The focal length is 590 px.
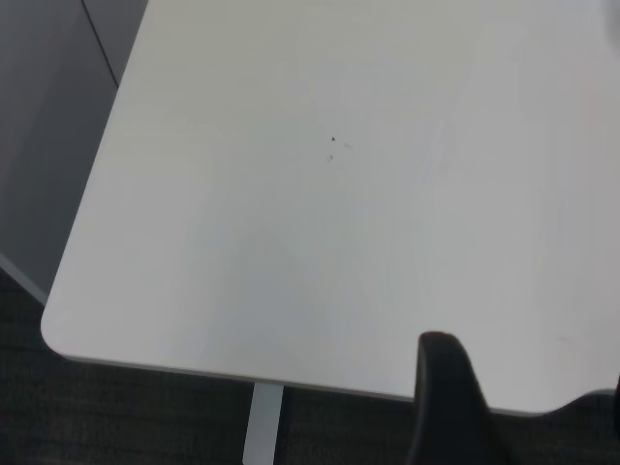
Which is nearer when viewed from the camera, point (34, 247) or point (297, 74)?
point (297, 74)

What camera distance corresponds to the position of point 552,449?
4.388 ft

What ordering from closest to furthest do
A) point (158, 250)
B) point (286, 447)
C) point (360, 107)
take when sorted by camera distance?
point (158, 250), point (360, 107), point (286, 447)

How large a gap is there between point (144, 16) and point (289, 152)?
0.779ft

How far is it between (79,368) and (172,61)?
3.410 ft

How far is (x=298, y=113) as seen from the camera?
0.588 metres

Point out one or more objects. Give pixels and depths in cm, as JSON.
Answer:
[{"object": "white leg", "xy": [262, 427], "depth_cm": 135.1}]

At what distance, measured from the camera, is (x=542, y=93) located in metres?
0.592

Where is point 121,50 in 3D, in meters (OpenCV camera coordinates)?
(-0.367, -0.356, 1.127)

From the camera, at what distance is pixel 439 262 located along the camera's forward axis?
51.5 centimetres

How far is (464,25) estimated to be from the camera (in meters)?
0.633

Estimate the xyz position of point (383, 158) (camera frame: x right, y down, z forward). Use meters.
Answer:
(0.063, -0.077, 0.563)

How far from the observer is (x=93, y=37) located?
1.033 meters

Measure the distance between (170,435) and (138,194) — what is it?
3.146 ft

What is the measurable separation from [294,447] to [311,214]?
37.42 inches

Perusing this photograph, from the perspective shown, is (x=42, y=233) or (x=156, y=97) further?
(x=42, y=233)

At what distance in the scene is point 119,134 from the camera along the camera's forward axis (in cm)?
58.1

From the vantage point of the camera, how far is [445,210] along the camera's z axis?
53.7cm
